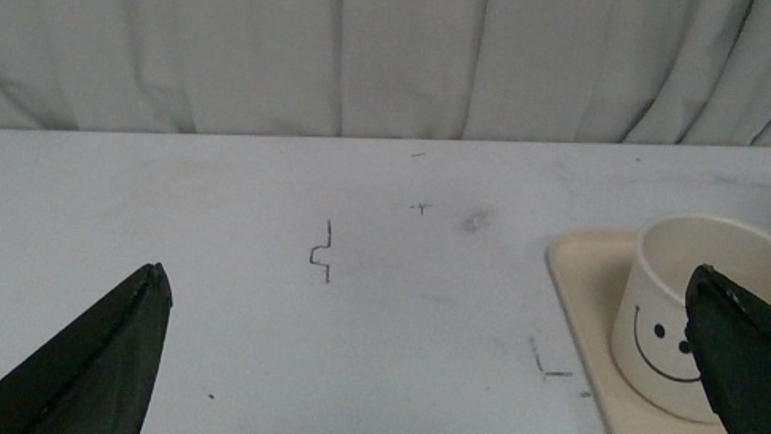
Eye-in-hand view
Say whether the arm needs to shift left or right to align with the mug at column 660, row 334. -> From what I can see, right.
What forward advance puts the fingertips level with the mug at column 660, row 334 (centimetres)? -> 16.5 centimetres in the pointing direction.
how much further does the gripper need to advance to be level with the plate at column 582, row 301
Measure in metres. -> Around 0.248 metres forward.
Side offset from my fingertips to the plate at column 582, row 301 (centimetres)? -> 14.9 centimetres right, roughly.
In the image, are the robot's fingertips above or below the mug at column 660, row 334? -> The robot's fingertips appear above the mug at column 660, row 334 in the image.
